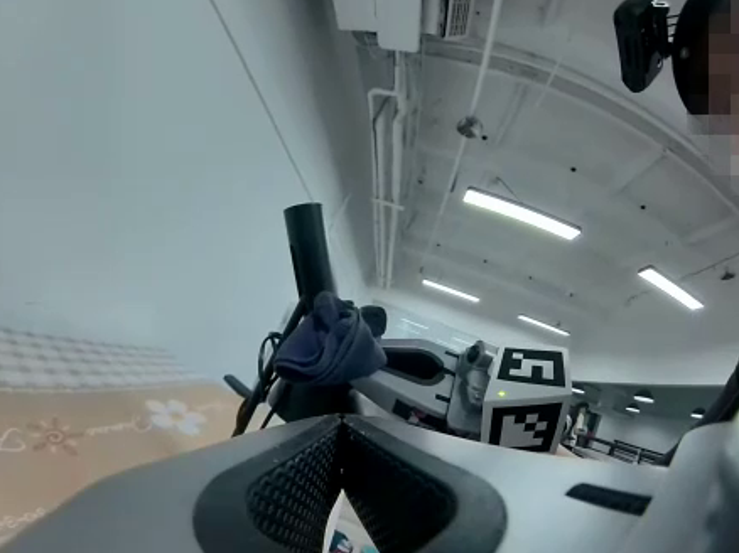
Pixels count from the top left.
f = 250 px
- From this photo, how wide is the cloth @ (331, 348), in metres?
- Maybe 0.073 metres.
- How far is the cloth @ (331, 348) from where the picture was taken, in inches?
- The camera is 8.4 inches from the cloth @ (331, 348).
